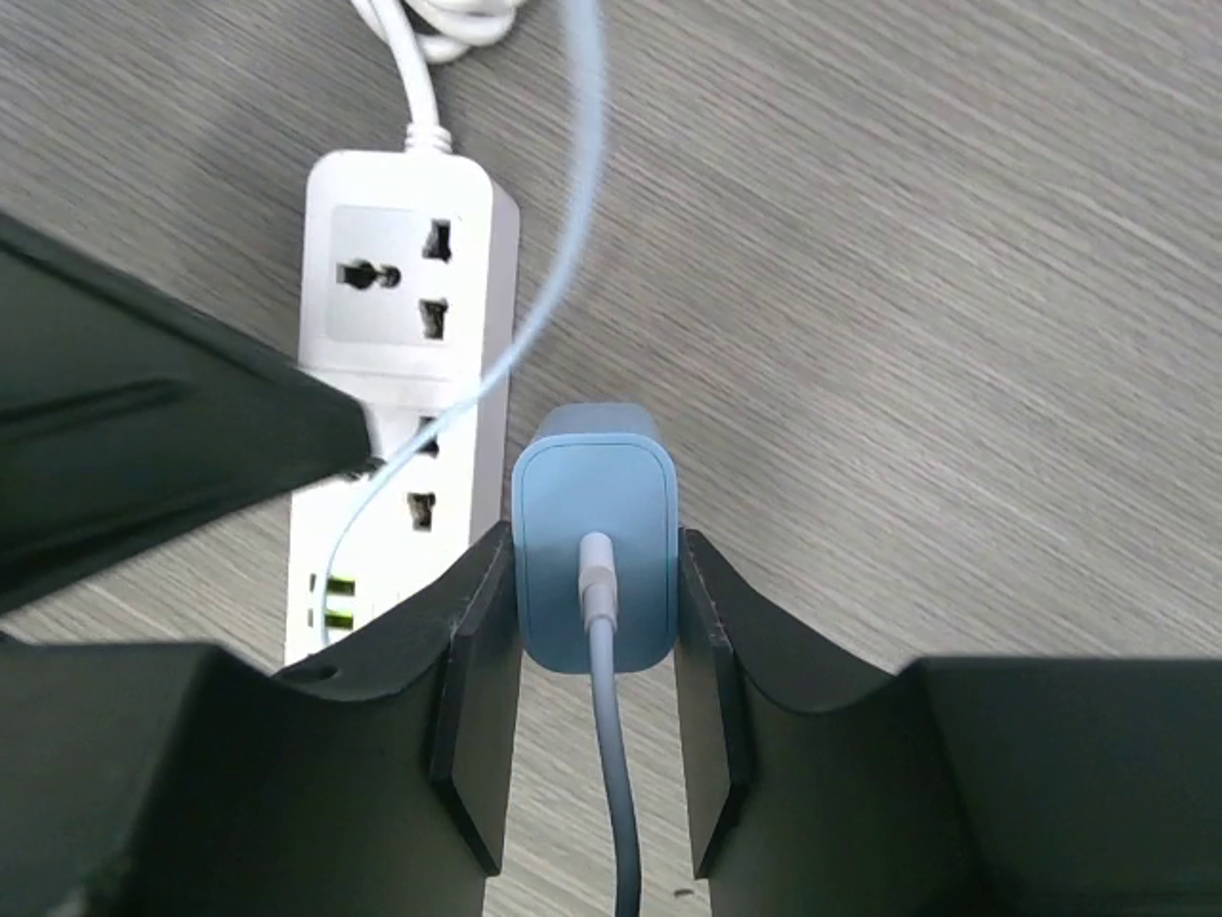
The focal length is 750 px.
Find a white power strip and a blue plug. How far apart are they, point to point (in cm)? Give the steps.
White power strip: at (409, 266), depth ≈ 18.8 cm
Blue plug: at (596, 472), depth ≈ 12.5 cm
Difference across the image ≈ 7.0 cm
Depth difference = 18.8 − 12.5 = 6.3 cm
Total distance = √(difference across the image² + depth difference²) = √(7.0² + 6.3²) = 9.4 cm
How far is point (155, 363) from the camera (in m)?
0.119
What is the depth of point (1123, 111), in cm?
20.3
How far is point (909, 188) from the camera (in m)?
0.208
